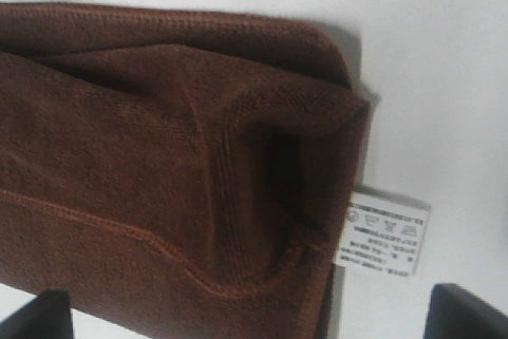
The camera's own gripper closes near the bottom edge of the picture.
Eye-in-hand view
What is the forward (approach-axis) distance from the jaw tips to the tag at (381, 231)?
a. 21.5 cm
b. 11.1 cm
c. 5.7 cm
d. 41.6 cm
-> c
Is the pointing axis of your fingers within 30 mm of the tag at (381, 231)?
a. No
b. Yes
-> a
